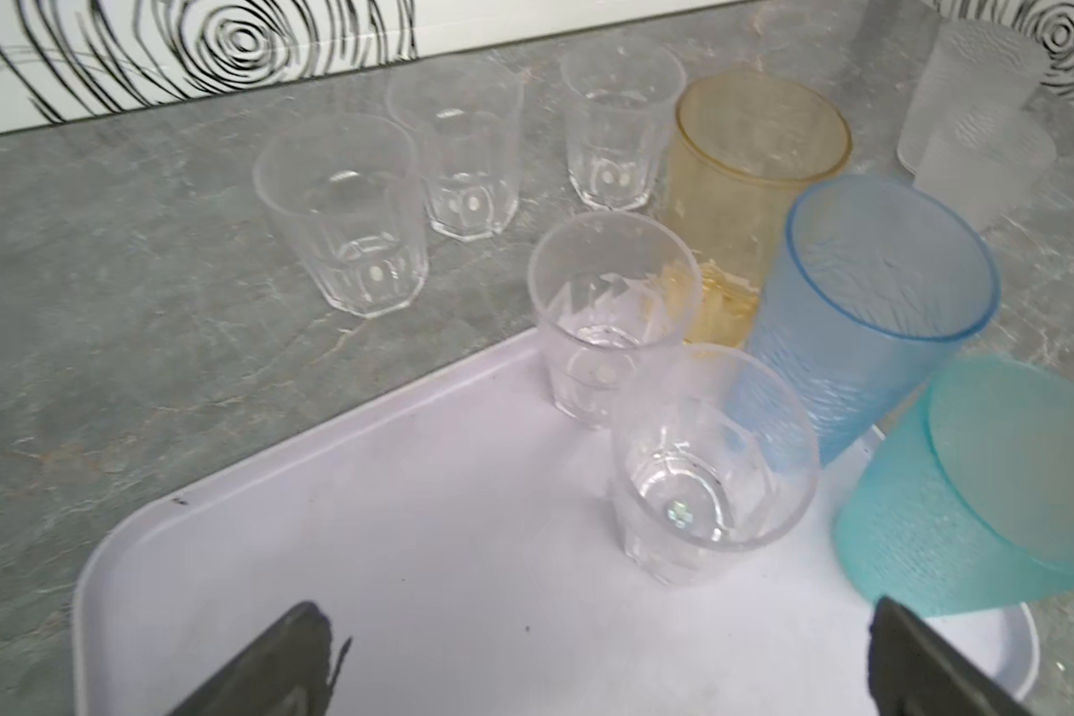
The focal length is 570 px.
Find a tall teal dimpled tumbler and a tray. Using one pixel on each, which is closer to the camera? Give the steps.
Tall teal dimpled tumbler: at (1001, 507), depth ≈ 19.4 cm
Tray: at (540, 678), depth ≈ 25.5 cm
Depths: 19.4 < 25.5
Closer: tall teal dimpled tumbler
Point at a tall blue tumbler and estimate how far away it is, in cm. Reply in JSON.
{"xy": [864, 354], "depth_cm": 21.5}
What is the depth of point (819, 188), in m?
0.245
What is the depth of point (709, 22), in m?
0.614
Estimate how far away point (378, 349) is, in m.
0.352
